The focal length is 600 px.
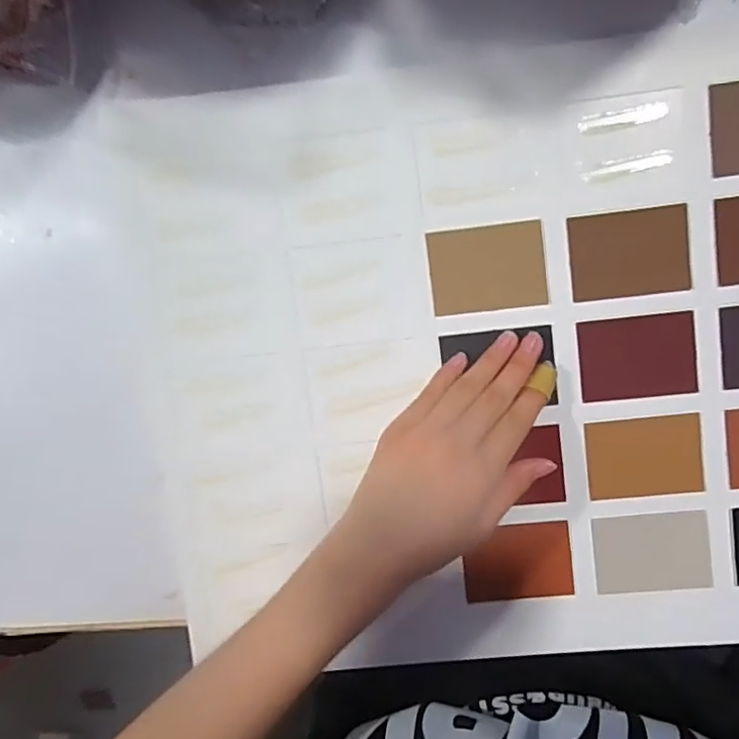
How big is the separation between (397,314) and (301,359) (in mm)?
66

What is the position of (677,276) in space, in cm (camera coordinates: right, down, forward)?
(17.8, -5.4, 32.3)

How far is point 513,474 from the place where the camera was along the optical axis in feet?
1.08

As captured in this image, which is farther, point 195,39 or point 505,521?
point 195,39

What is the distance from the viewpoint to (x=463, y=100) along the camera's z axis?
1.149 ft

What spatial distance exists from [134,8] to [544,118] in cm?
23.8

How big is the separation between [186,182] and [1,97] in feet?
0.41

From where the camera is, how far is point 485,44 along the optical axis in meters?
0.34

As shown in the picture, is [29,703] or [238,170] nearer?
[238,170]

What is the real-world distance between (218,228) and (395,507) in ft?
0.65

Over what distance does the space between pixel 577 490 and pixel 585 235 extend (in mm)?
151

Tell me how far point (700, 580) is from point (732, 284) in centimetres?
17.7

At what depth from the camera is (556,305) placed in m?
0.34

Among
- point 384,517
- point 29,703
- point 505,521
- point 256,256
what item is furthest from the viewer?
point 29,703

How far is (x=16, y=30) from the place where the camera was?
355 millimetres

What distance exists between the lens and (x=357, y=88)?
1.195 ft

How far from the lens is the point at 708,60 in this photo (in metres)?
0.31

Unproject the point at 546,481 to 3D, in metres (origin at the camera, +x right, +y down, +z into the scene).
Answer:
(0.109, 0.069, 0.349)

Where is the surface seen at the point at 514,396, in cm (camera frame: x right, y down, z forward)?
(8.3, 1.6, 32.9)

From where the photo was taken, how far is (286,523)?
38.9 centimetres

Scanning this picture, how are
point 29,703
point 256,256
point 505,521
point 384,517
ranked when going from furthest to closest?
point 29,703, point 256,256, point 505,521, point 384,517

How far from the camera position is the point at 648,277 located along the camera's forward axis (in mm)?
328

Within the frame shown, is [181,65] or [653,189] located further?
[181,65]
